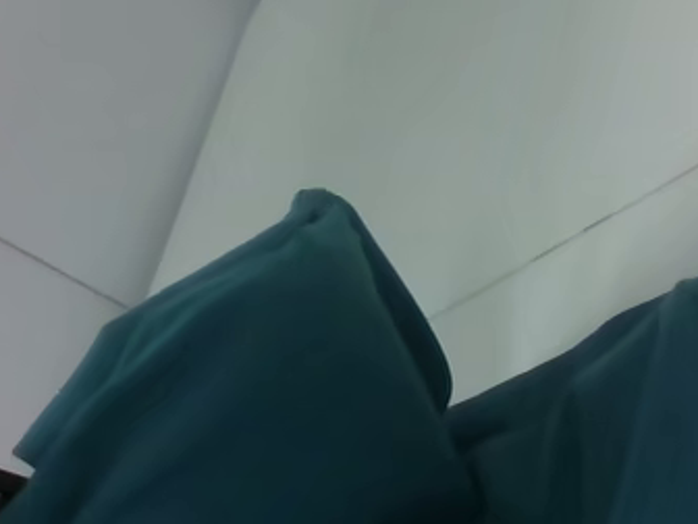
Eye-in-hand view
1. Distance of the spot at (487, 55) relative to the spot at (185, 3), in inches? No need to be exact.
23 inches
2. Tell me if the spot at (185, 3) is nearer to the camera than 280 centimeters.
Yep
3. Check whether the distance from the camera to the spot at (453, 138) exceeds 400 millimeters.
Yep
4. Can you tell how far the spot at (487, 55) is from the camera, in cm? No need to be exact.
71 centimeters
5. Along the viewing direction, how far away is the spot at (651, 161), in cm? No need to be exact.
50 centimeters
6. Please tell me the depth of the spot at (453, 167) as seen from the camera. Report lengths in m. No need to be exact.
0.67 meters
